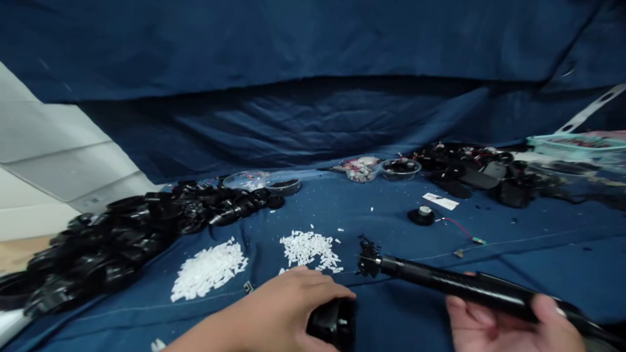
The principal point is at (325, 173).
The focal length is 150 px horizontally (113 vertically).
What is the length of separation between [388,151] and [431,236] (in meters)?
0.451

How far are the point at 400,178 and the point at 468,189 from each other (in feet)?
0.668

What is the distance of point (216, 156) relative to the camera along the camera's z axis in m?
0.511

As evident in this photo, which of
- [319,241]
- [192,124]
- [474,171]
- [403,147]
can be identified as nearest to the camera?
[319,241]

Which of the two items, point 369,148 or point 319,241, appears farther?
point 369,148

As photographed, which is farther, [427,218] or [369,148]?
[369,148]

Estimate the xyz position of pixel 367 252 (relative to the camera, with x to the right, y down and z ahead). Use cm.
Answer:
(8.5, 21.3, 31.4)

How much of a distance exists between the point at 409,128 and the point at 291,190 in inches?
21.75

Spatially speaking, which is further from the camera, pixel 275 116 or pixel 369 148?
pixel 369 148

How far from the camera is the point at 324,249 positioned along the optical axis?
326 mm

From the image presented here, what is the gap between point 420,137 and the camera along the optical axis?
652 millimetres

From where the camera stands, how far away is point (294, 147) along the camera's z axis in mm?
557

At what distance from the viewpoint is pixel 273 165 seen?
59.9cm

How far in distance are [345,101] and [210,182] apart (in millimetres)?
627

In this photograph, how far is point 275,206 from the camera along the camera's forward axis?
1.537 ft

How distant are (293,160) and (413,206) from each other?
45.7cm

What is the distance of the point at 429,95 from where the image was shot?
0.507 metres

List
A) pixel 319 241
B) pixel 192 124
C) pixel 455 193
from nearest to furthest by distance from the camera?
pixel 319 241 < pixel 192 124 < pixel 455 193

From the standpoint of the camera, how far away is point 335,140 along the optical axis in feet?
1.884

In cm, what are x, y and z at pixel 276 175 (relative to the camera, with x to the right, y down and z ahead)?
(-20.7, 0.4, 64.4)

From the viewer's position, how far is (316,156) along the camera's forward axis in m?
0.624

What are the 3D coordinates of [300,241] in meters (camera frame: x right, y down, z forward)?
(-0.057, 0.201, 0.347)

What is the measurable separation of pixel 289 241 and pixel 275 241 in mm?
32
